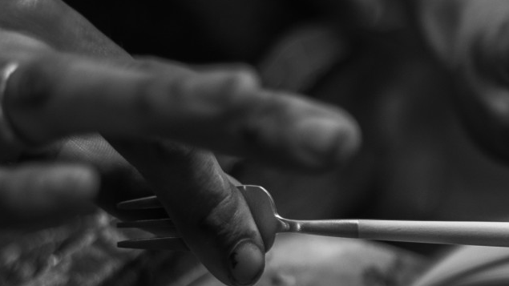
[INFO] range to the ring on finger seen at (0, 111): 0.278 m
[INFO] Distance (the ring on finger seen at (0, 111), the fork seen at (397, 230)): 0.141 m
